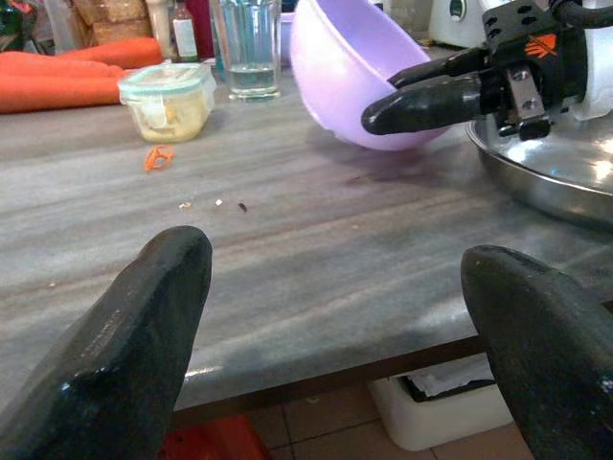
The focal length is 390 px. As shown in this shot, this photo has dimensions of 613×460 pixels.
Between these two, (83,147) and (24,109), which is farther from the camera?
(24,109)

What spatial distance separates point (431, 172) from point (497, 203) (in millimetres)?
50

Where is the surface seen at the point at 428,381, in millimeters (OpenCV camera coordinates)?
(198, 254, 642)

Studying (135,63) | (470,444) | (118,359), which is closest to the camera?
(118,359)

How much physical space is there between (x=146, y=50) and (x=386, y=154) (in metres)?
0.446

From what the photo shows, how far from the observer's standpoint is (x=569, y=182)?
7.15 inches

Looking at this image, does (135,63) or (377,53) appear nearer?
(377,53)

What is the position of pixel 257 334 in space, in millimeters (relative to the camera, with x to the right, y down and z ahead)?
(-20, 40, 147)

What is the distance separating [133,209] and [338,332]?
0.148 meters

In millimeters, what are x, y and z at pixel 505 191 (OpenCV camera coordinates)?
(110, -21, 218)

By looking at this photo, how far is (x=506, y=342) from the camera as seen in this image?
0.081 metres

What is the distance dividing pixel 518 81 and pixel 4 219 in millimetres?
287

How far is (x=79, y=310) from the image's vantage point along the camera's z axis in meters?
0.159

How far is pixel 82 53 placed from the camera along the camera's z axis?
522 mm

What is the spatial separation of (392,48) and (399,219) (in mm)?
181

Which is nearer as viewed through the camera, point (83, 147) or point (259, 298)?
point (259, 298)

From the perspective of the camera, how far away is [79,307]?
16.1 cm

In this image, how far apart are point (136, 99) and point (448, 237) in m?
0.246

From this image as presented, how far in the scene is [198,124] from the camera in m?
0.314

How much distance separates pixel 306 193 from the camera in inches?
9.26

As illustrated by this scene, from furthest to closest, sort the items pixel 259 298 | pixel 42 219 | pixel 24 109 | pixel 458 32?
pixel 458 32 → pixel 24 109 → pixel 42 219 → pixel 259 298

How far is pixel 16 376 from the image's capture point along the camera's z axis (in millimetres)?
134

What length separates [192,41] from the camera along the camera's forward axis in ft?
1.937
